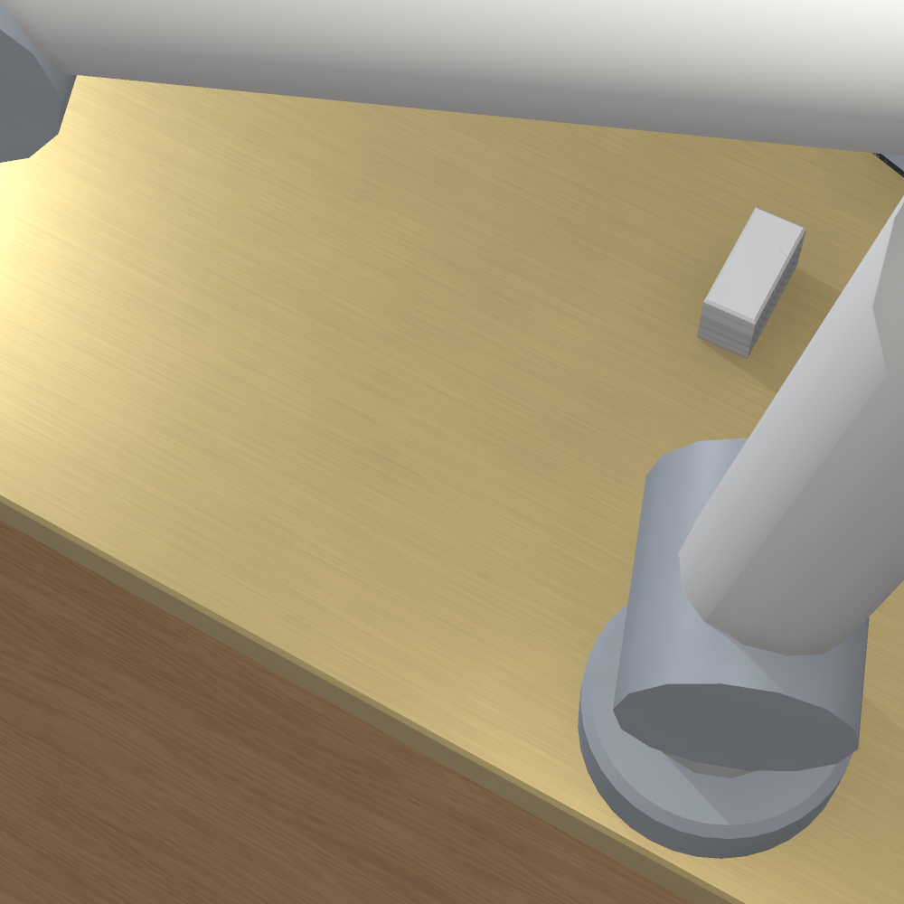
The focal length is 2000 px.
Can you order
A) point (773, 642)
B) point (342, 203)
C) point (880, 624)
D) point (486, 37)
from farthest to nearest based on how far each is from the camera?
point (342, 203) > point (880, 624) > point (773, 642) > point (486, 37)

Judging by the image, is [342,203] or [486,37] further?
[342,203]

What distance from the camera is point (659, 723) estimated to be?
661 millimetres

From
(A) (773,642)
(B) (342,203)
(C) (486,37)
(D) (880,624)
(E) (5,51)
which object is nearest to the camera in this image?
(C) (486,37)

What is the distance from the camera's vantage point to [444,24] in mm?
443

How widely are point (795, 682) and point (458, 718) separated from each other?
200 mm

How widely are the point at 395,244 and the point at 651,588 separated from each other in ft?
0.940

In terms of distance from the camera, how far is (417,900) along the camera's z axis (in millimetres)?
1496

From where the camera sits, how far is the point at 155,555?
82.2 cm

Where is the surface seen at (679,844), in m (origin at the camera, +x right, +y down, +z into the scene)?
(0.085, 0.148, 0.750)

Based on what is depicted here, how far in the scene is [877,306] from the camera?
0.472 m

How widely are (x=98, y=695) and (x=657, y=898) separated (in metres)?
0.462

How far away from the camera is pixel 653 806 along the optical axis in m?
0.736

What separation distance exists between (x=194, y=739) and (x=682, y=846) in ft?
2.816

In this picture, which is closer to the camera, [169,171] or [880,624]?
[880,624]

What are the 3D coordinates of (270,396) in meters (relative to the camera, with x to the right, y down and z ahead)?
(-0.078, -0.024, 0.855)

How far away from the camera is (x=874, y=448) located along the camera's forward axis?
0.503m

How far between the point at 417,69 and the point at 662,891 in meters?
1.133

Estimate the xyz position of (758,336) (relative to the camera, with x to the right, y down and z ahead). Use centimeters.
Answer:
(13.2, -5.0, 86.2)

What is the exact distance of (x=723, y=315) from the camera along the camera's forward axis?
838 mm

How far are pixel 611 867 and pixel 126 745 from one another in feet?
1.269

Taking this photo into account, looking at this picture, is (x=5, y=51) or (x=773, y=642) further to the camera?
(x=773, y=642)

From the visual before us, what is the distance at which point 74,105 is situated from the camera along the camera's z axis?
3.037ft
